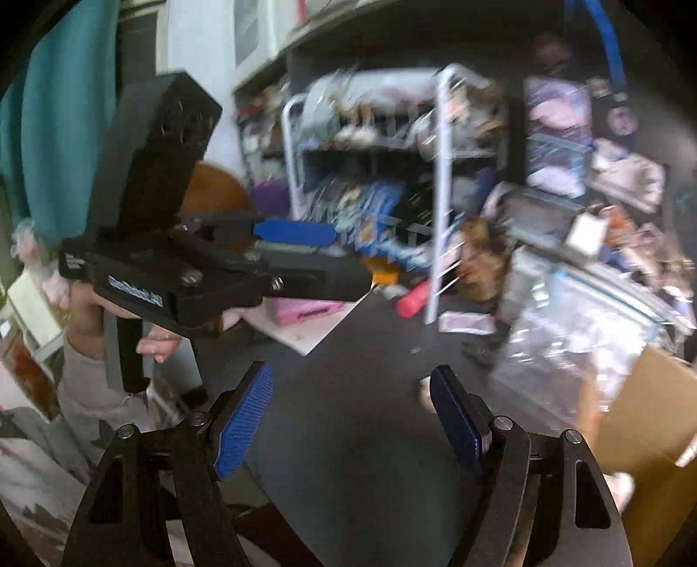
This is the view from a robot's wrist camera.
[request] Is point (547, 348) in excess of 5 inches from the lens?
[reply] yes
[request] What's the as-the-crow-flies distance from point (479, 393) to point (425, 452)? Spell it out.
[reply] four inches
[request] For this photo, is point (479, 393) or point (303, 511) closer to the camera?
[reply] point (303, 511)
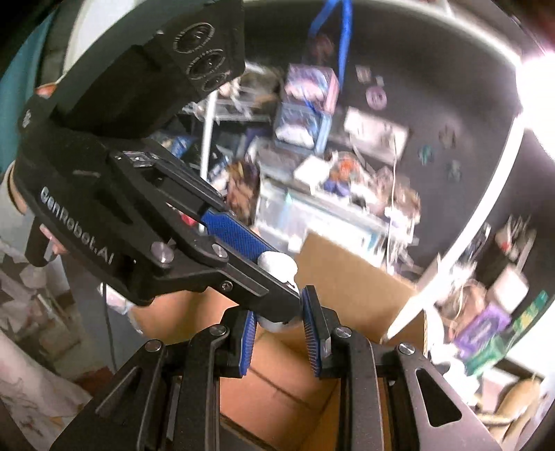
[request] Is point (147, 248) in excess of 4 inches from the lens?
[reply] no
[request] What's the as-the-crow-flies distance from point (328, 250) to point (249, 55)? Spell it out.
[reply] twenty-two inches
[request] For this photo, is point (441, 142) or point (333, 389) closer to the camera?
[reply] point (333, 389)
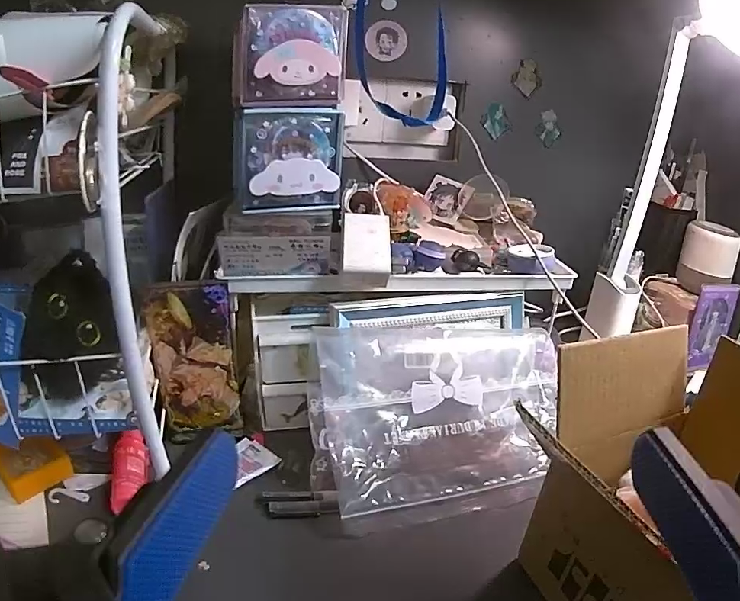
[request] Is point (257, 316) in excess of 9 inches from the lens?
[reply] yes
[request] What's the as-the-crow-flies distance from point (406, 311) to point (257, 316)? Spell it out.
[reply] five inches
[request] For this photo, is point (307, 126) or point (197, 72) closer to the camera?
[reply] point (307, 126)
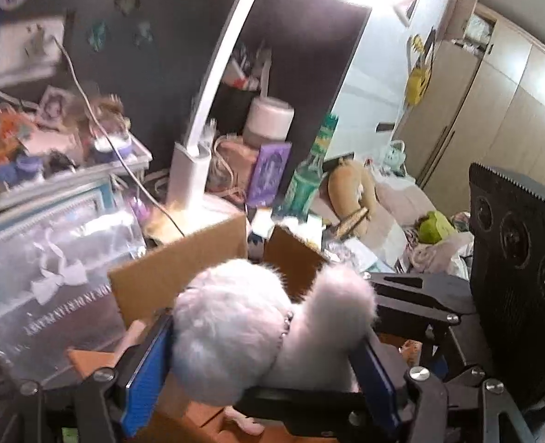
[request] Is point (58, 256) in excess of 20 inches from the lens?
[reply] no
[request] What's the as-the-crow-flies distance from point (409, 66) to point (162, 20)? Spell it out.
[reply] seventy-four inches
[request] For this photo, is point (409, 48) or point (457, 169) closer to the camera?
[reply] point (409, 48)
